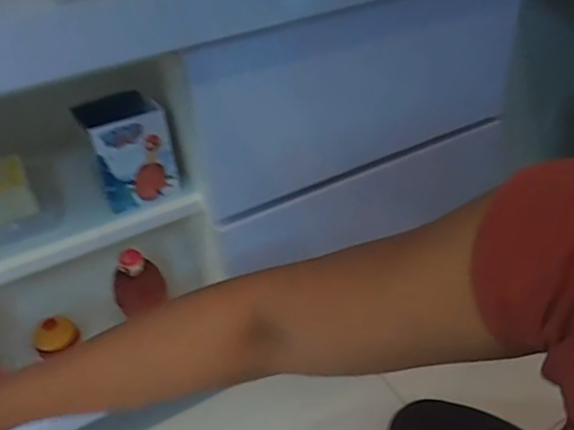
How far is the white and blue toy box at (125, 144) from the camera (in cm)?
67.7
